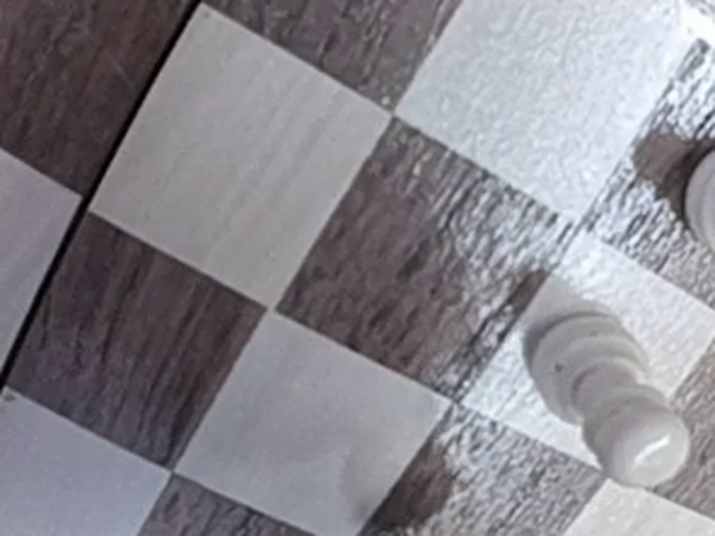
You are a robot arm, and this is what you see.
What's the camera's distance to the spot at 631,443 in cm? Number only.
=> 9.1
Depth to the spot at 535,503, please. Answer in cm. Number only.
=> 12.5
I want to know how far the spot at 561,515 is from the camera. Answer in cm. Number only.
=> 12.6
Taking depth into account, what's the distance between the spot at 655,134 and the spot at 631,443 in cm? Number only.
=> 4.2
Along the viewing direction, how far away is the spot at 559,317 in cm? Number only.
=> 11.4
camera to the spot at 655,134 distance pls
Answer in cm. Number only.
=> 10.6
Depth estimate for the spot at 30,392, please. Answer in cm. Number only.
=> 11.4
What is the direct line distance between the spot at 30,392 and the spot at 561,515 in cm? Number only.
=> 8.3
